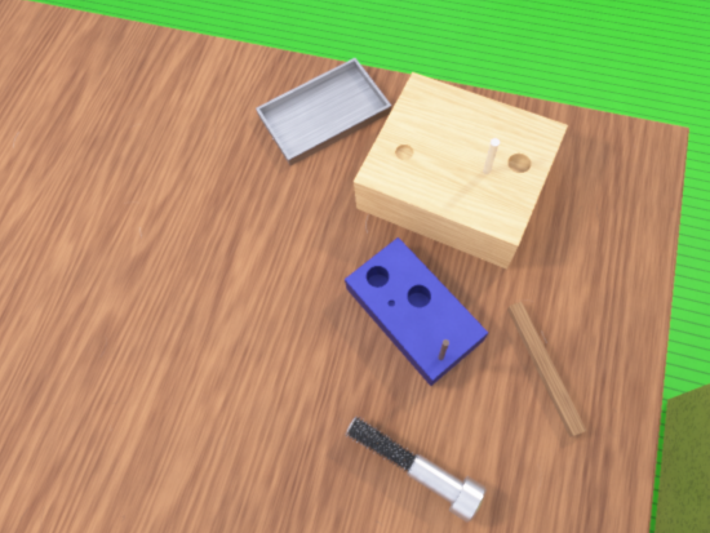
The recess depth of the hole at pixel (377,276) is 1.8 centimetres.
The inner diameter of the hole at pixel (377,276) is 1.7 centimetres.
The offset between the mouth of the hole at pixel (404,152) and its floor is 0.5 centimetres.
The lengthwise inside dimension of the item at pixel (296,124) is 9.4 centimetres.
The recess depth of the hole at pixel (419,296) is 1.8 centimetres.
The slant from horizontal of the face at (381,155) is 0 degrees.
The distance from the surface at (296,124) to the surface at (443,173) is 14.6 centimetres.
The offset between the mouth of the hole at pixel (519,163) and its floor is 0.9 centimetres.
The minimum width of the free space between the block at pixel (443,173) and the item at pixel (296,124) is 1.3 centimetres.
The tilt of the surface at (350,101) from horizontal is 0 degrees.
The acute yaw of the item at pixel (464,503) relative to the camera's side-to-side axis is 32 degrees.
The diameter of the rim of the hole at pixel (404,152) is 1.4 centimetres.
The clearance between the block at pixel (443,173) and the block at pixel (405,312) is 1.8 centimetres.
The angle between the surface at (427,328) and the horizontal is 0 degrees.
